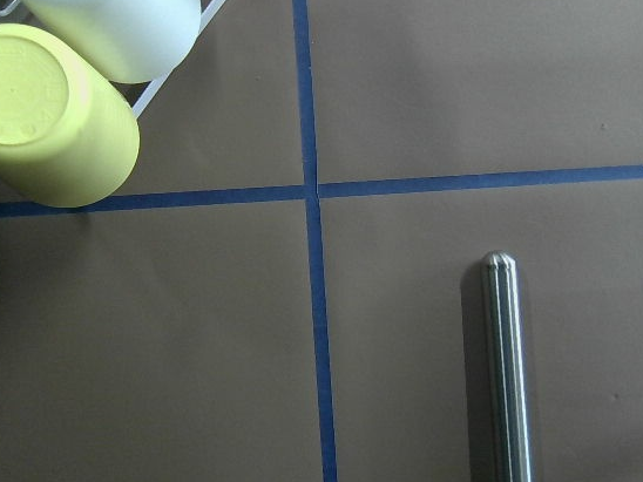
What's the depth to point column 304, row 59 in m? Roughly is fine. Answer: ~0.37 m.
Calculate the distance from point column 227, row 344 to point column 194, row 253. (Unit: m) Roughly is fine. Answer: ~0.07 m.
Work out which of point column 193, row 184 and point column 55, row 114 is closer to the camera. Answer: Point column 55, row 114.
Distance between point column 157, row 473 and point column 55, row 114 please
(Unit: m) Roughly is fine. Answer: ~0.26 m.
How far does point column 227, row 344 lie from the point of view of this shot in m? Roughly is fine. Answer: ~0.38 m.
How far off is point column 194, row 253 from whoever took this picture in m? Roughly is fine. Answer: ~0.38 m.
